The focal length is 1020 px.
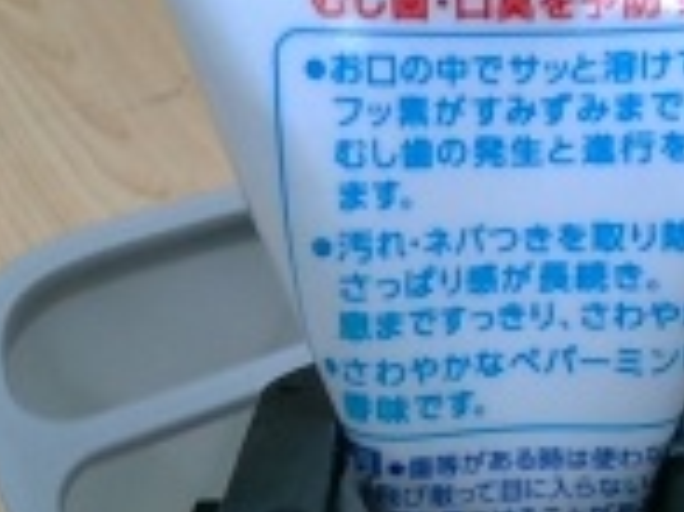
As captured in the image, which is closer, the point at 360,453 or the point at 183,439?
the point at 360,453

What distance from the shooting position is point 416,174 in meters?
0.074

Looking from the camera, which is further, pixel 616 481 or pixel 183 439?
pixel 183 439

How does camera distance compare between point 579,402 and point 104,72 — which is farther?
point 104,72

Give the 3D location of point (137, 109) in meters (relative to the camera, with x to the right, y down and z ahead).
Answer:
(-0.070, -0.050, 0.364)

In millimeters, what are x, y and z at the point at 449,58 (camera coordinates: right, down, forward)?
(8, -13, 71)

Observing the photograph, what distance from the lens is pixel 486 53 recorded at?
0.233 ft

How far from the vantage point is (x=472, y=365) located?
7.9 centimetres

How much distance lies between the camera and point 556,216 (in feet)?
0.245

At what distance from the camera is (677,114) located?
72 mm

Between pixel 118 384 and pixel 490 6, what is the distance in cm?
10.9

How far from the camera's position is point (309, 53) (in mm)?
72

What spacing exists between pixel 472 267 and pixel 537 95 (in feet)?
0.044

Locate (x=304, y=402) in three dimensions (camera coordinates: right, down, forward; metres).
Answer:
(-0.003, 0.013, 0.091)

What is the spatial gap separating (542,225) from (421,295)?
0.034ft

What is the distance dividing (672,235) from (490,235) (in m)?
0.014

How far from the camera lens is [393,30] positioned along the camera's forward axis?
0.232ft

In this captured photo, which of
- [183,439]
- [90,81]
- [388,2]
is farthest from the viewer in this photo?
[90,81]

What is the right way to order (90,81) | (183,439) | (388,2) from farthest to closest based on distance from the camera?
(90,81)
(183,439)
(388,2)

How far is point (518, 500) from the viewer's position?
84 mm

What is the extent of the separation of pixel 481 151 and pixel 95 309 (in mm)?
101

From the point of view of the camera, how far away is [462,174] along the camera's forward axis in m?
0.074
